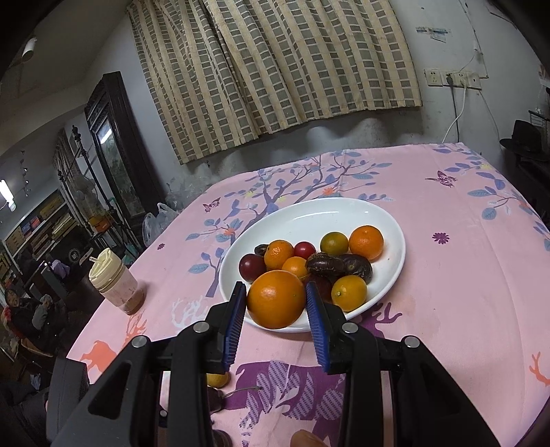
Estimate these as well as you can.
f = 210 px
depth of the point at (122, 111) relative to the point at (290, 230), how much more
Approximately 70 cm.
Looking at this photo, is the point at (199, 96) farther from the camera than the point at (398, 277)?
yes
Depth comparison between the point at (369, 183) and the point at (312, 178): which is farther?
It would be the point at (312, 178).
